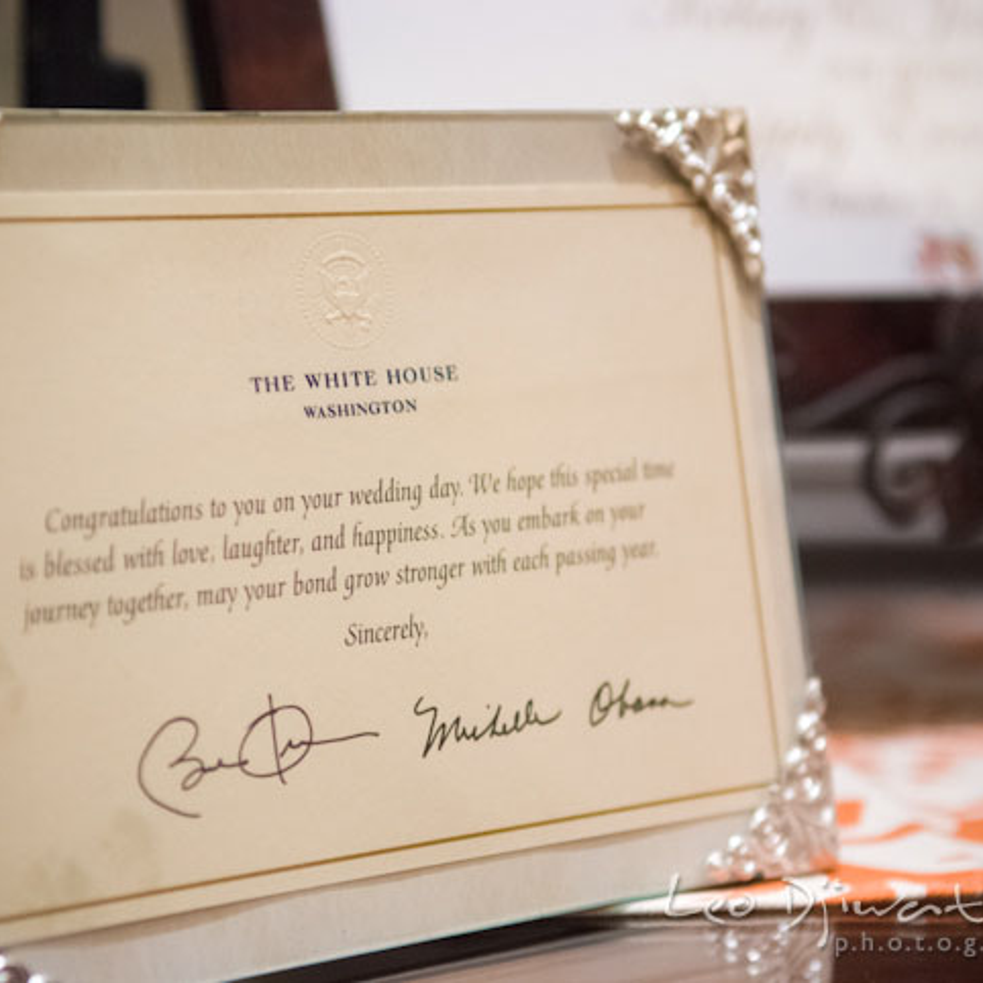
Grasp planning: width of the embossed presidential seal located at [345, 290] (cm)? 2.4 cm.
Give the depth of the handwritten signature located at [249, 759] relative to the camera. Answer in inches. 15.3 in.
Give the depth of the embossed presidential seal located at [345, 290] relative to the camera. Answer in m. 0.406 m.
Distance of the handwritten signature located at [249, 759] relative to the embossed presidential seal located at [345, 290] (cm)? 9.6 cm.
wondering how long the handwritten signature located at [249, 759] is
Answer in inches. 1.9 in.
